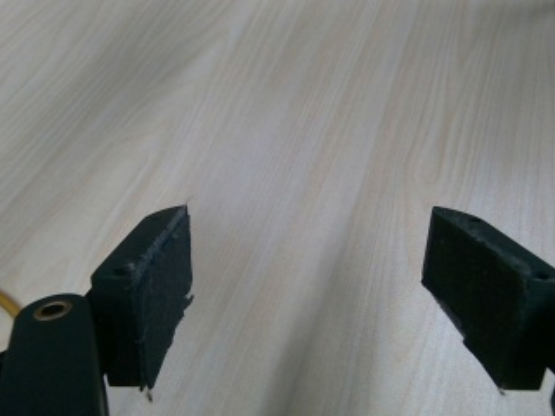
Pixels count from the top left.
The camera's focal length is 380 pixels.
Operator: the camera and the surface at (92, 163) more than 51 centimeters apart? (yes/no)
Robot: no
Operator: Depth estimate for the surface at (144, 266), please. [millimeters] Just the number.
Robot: 74
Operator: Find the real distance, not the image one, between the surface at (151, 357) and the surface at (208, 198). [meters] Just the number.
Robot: 0.137
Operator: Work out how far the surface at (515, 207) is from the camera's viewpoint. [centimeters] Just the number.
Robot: 19.6
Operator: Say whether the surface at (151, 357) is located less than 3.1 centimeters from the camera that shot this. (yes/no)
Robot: no
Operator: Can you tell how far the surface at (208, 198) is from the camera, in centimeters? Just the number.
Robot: 20.8
